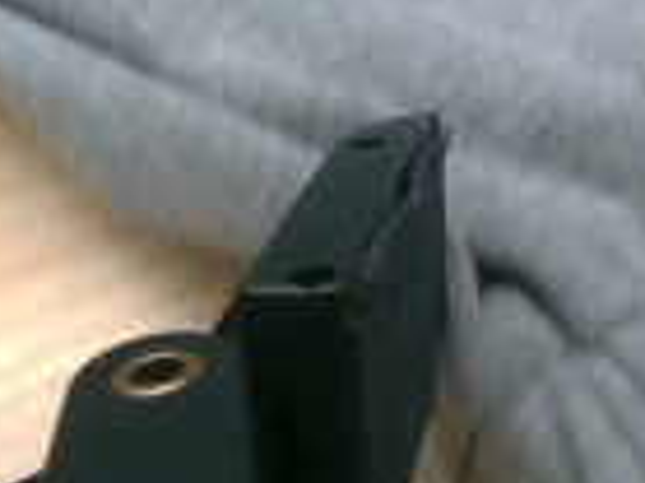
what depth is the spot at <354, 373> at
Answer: 7.3 cm.
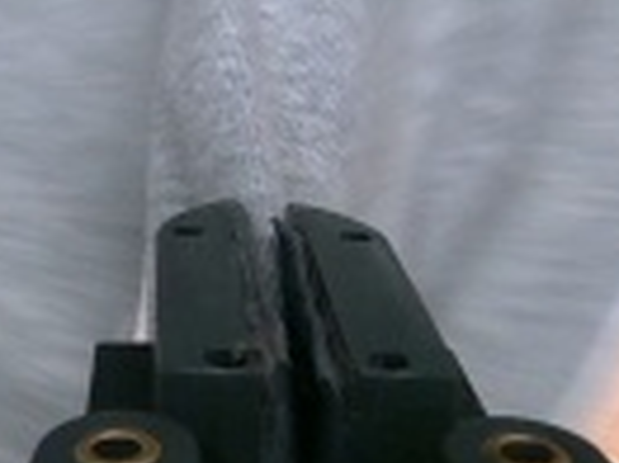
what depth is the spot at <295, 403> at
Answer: 9.0 cm.
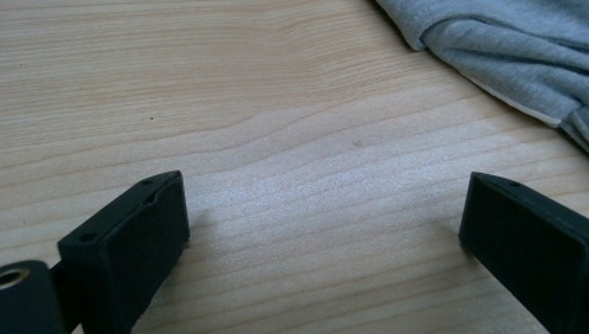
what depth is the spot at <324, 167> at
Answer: 11.0 cm.
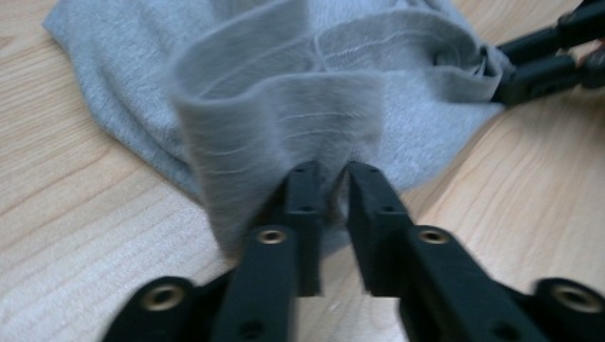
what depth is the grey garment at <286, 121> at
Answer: 9.9 cm.
